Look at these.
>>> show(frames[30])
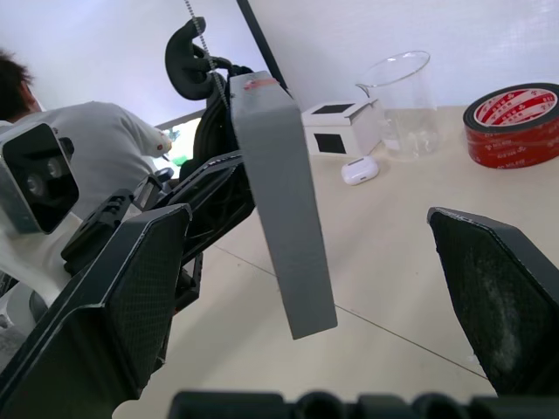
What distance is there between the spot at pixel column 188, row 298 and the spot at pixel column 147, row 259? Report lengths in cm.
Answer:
The distance separating the spot at pixel column 188, row 298 and the spot at pixel column 147, row 259 is roughly 8.3 centimeters.
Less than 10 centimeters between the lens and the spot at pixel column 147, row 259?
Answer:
Yes
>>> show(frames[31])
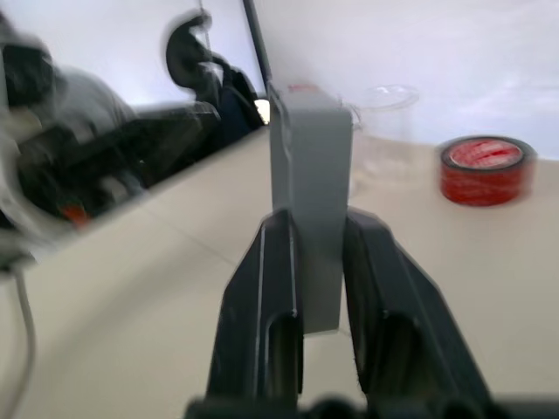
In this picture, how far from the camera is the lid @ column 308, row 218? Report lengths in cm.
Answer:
The estimated depth of the lid @ column 308, row 218 from the camera is 8.3 centimeters.
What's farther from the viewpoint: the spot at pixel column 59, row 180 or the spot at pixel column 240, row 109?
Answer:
Of the spot at pixel column 59, row 180 and the spot at pixel column 240, row 109, the one farther from the camera is the spot at pixel column 240, row 109.
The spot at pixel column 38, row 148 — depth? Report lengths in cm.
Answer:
From the look of it, the spot at pixel column 38, row 148 is 17.2 centimeters from the camera.
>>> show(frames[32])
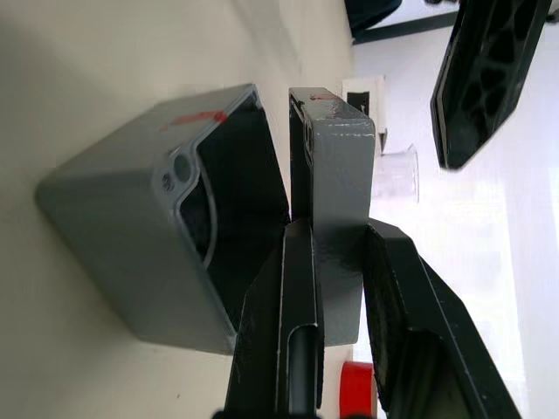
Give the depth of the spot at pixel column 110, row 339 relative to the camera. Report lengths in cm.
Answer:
In camera coordinates, the spot at pixel column 110, row 339 has a depth of 10.8 centimeters.
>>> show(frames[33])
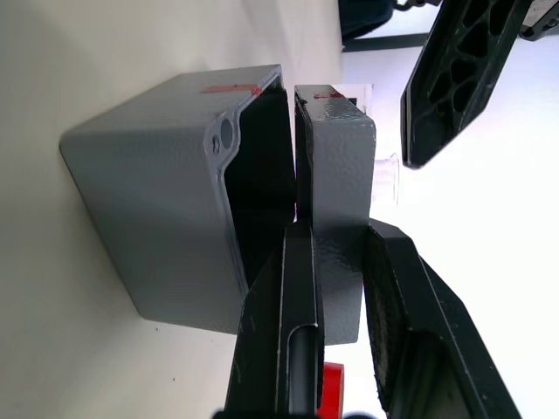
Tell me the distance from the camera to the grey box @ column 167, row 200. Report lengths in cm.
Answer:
The estimated depth of the grey box @ column 167, row 200 from the camera is 8.1 centimeters.
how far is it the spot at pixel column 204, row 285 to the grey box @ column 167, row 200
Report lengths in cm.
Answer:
The actual distance between the spot at pixel column 204, row 285 and the grey box @ column 167, row 200 is close to 2.9 centimeters.
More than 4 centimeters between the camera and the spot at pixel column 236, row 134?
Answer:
Yes
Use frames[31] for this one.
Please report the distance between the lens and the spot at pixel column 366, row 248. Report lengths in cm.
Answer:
From the lens, the spot at pixel column 366, row 248 is about 7.1 centimeters away.
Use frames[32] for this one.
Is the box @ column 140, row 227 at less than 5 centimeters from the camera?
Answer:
No
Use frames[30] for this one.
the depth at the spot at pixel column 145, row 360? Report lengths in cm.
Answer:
Looking through the camera, the spot at pixel column 145, row 360 is about 7.1 centimeters away.
